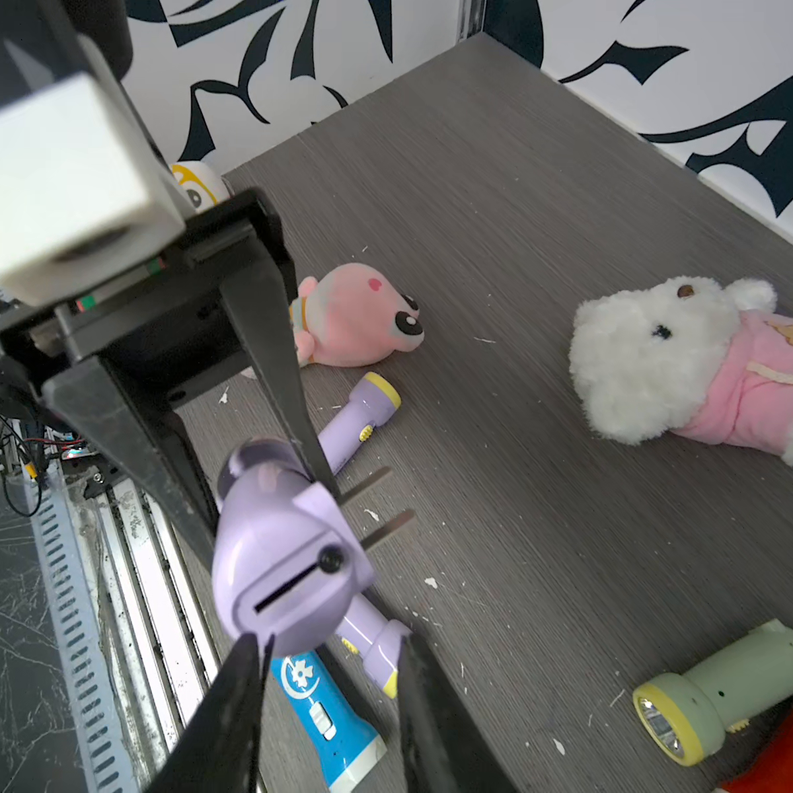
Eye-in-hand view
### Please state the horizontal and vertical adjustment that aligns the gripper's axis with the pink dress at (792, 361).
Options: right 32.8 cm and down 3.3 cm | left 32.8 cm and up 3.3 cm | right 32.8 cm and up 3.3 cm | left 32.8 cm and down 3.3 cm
right 32.8 cm and down 3.3 cm

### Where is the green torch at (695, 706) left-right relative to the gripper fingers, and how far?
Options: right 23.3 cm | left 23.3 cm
right 23.3 cm

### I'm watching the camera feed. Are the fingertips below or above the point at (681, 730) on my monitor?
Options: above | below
above

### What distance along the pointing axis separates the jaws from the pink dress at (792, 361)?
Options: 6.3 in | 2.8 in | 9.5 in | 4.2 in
9.5 in

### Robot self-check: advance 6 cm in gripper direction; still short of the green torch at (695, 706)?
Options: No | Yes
Yes

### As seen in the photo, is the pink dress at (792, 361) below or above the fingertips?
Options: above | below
above

